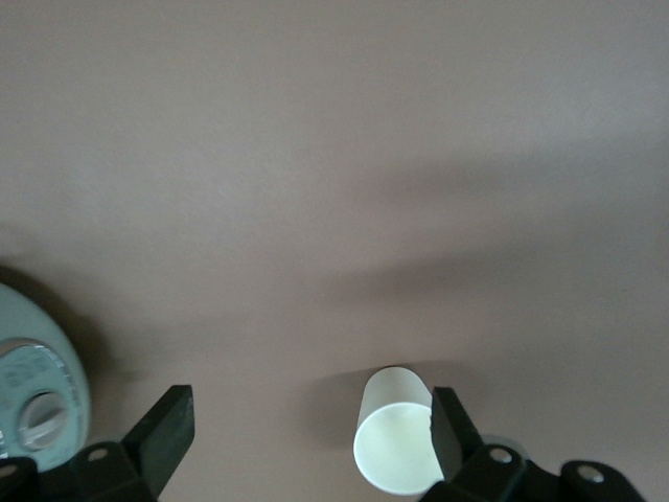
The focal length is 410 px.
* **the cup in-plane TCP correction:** right: 58mm, down: 122mm
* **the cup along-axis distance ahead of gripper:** 175mm
